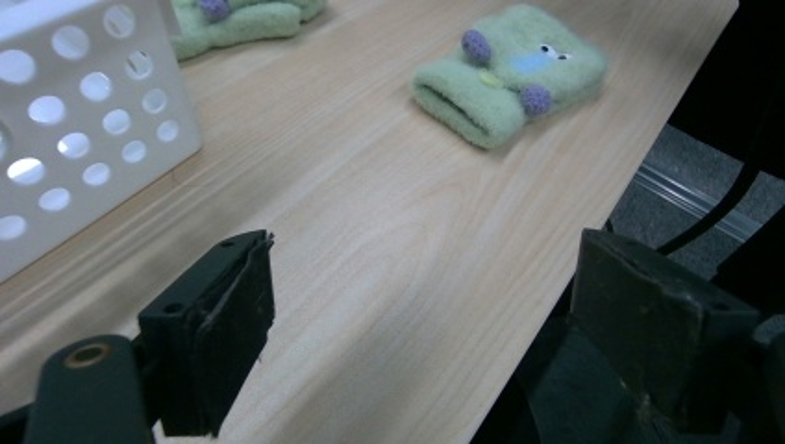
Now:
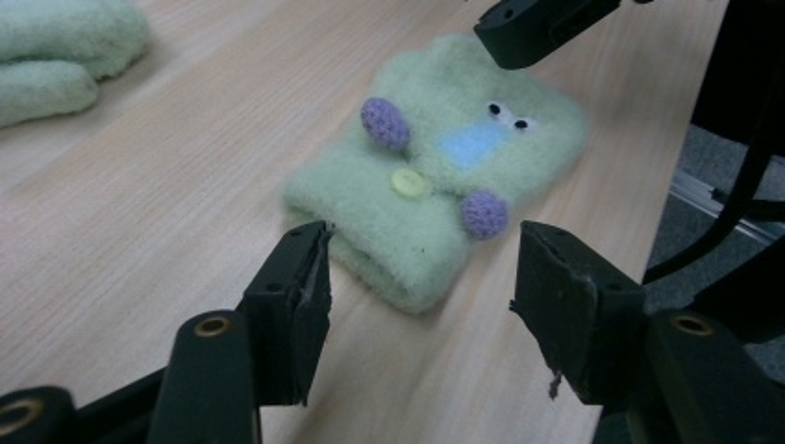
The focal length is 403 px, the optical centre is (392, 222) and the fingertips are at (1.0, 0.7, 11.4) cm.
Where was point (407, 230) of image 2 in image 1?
[488, 98]
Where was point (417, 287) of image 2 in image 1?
[494, 127]
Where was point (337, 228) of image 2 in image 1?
[447, 92]
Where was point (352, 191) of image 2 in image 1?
[457, 75]
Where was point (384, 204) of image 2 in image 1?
[475, 84]
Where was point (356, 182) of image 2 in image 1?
[458, 72]
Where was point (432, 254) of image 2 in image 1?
[503, 111]
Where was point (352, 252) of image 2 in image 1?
[454, 111]
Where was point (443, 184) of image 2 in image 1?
[510, 82]
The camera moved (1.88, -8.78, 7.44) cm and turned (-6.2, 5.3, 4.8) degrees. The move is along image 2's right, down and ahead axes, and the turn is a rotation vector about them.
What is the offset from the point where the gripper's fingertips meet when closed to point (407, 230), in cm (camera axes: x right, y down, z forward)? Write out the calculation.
Match in image 1: (488, 98)
Lens distortion: small
Without the rotation = (488, 98) rotated by (6.2, -5.3, -4.8) degrees = (440, 45)
Disparity in y = 45 - 230 = -185 px
Pixels from centre = 45 - 222 = -177 px
Depth = (focal length · move down - pixels from centre · move ahead) / disparity = (403 · (-8.78) - (-177) · 7.44) / (-185) = (-3538.34 - (-1316.88)) / (-185) = -2221.46 / (-185) = 12.0 cm
Right of the camera = (x - centre x) · depth / focal length = (407 - 392) · 12.0 / 403 = 0.4 cm
Down from the camera = (y - centre y) · depth / focal length = (230 - 222) · 12.0 / 403 = 0.2 cm
From the fingertips = (right, down, depth) - fingertips = (0.4, 0.2, 12.0) - (1.0, 0.7, 11.4) = (-0.6, -0.5, 0.6) cm
Between the fingers? maybe
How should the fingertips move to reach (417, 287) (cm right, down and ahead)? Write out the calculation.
Match in image 1: (494, 127)
Lens distortion: small
Without the rotation = (494, 127) rotated by (6.2, -5.3, -4.8) degrees = (448, 75)
Disparity in y = 75 - 287 = -212 px
Pixels from centre = 75 - 222 = -147 px
Depth = (focal length · move down - pixels from centre · move ahead) / disparity = (403 · (-8.78) - (-147) · 7.44) / (-212) = (-3538.34 - (-1093.68)) / (-212) = -2444.66 / (-212) = 11.5 cm
Right of the camera = (x - centre x) · depth / focal length = (417 - 392) · 11.5 / 403 = 0.7 cm
Down from the camera = (y - centre y) · depth / focal length = (287 - 222) · 11.5 / 403 = 1.9 cm
From the fingertips = (right, down, depth) - fingertips = (0.7, 1.9, 11.5) - (1.0, 0.7, 11.4) = (-0.3, 1.2, 0.1) cm
Between the fingers? maybe
